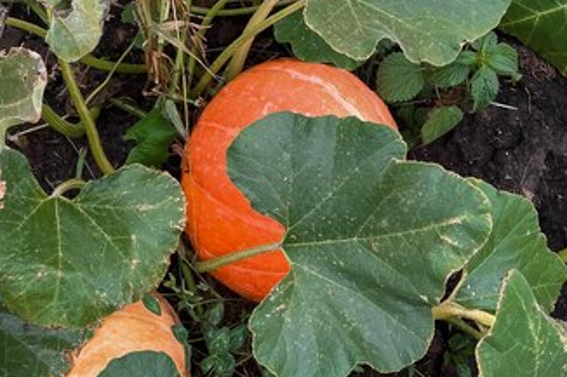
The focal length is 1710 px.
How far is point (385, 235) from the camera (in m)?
1.730
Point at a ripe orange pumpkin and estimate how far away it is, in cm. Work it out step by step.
Location: (211, 162)
Edge pixels: (213, 275), (308, 63)
Size in the image = √((308 − 213)² + (275 − 63)²) = 232 px
Real size ≈ 26.8 cm
Distance = focal length × real size ÷ size in the image = 1710 × 26.8 ÷ 232 = 197.5 cm
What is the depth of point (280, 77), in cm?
199.5
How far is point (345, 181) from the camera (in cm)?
174.5
